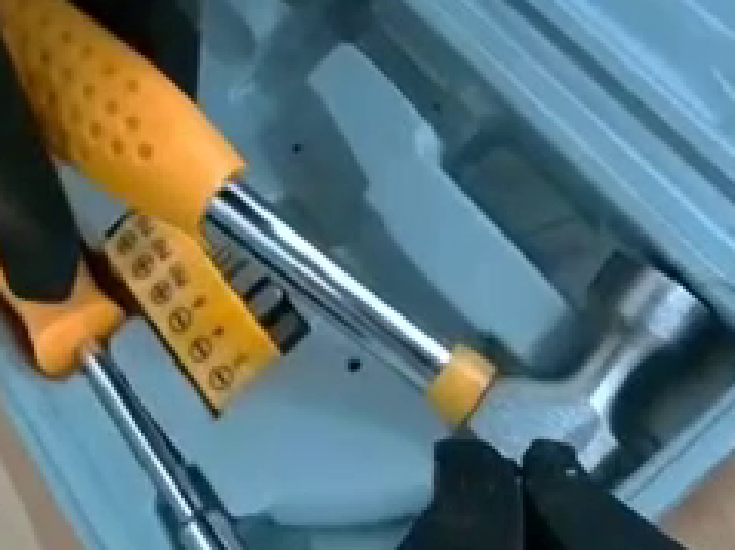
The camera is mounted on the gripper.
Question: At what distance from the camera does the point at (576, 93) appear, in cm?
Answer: 17.5 cm.

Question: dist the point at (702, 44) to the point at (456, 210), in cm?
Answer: 5.2 cm.

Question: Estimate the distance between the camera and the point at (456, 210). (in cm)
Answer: 18.2 cm.

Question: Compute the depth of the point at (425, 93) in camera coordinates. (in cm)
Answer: 19.4 cm.

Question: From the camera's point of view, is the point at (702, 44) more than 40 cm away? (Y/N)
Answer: N.

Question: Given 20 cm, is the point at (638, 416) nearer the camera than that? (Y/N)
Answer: Y.

